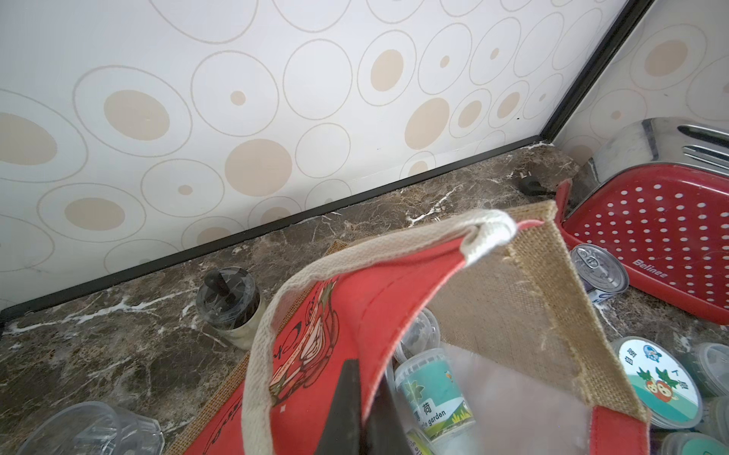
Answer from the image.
Please report the distance between the lens and point (647, 226). In cm, please. Reply in plain English.
Looking through the camera, point (647, 226) is about 37.2 centimeters away.

What's the depth of point (158, 225) in this frame in cm? Reply in plain English.
Relative to the camera, point (158, 225) sits at a depth of 40.5 centimeters.

Which is the more distant of the black-topped shaker at (231, 303) and point (361, 187)? Reply in plain English.
Between the black-topped shaker at (231, 303) and point (361, 187), the object deeper in the scene is point (361, 187).

